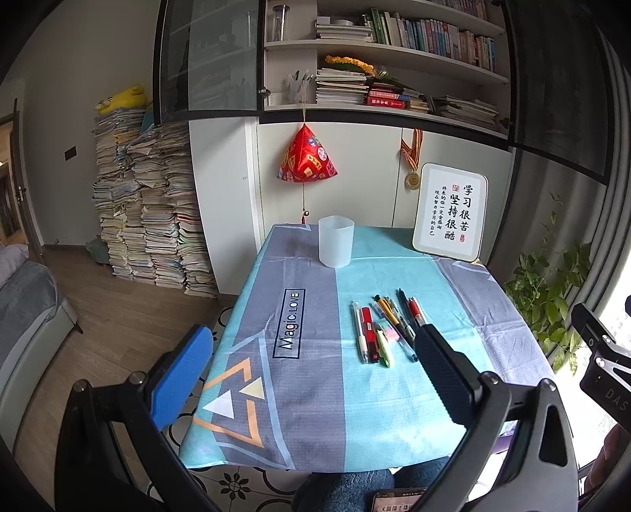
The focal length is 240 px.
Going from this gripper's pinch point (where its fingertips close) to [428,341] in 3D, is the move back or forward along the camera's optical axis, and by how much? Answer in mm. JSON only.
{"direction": "back", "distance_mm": 37}

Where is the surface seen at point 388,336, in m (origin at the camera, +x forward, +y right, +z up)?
(0.353, 0.112, -0.123)

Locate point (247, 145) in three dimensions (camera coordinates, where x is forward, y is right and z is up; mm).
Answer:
(752, -240, 387)

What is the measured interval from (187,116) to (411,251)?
62.0 centimetres

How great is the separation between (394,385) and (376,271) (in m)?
0.275

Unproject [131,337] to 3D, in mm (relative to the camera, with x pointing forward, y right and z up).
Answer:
(900, -926, -402)

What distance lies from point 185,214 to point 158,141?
1.230 ft

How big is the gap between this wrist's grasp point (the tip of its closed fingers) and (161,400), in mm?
90

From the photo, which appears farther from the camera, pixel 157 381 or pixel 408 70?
pixel 408 70

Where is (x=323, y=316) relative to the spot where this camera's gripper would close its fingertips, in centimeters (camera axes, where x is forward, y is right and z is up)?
(27.3, 1.2, -6.7)

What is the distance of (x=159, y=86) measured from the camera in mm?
284

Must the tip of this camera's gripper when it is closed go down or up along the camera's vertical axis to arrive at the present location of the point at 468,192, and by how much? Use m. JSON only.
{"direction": "up", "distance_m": 0.205}

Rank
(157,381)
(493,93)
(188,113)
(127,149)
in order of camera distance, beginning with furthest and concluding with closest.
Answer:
1. (127,149)
2. (493,93)
3. (188,113)
4. (157,381)

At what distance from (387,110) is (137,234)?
4.504ft

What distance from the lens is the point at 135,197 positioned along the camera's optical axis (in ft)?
3.196

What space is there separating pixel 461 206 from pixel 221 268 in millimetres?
961

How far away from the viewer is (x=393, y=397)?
269 mm

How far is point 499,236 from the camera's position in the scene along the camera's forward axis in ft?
2.991

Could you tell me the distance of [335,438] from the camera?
0.225 metres

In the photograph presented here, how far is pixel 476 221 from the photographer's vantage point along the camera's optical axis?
1.735 feet

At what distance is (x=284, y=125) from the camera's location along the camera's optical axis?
0.757 metres

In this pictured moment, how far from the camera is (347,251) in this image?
524 mm

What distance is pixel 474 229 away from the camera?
1.752 feet

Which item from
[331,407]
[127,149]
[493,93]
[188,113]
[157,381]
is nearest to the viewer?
[157,381]

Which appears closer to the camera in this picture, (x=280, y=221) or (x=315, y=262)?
(x=315, y=262)

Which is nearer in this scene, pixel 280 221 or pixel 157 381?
pixel 157 381

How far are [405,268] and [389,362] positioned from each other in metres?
0.269
